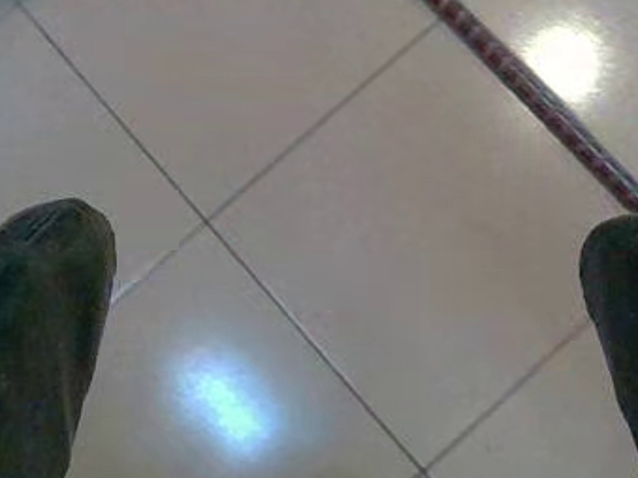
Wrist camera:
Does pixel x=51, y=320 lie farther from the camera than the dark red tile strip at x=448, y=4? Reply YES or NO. NO.
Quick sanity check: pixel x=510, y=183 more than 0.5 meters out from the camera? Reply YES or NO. YES.
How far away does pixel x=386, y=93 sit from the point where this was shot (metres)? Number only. 0.713
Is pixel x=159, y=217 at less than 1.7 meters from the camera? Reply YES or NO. YES.
